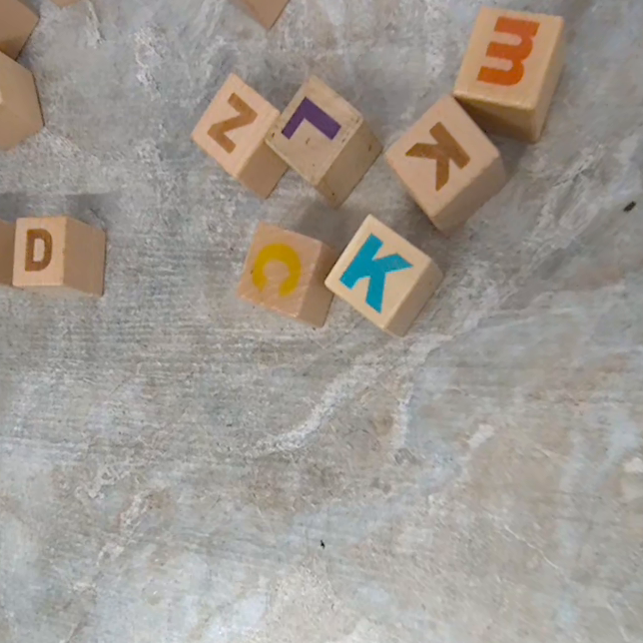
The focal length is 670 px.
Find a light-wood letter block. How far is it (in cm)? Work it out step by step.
Location: (381, 276)
Opposite edges: (360, 312), (408, 244)
Apparent size = √((408 − 360)² + (312 − 244)²) = 83 px
Physical size ≈ 2.9 cm
Depth = focal length × physical size / apparent size = 670 × 2.9 / 83 = 23.4 cm
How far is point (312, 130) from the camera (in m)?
0.257
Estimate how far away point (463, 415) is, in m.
0.262
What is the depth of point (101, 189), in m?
0.332
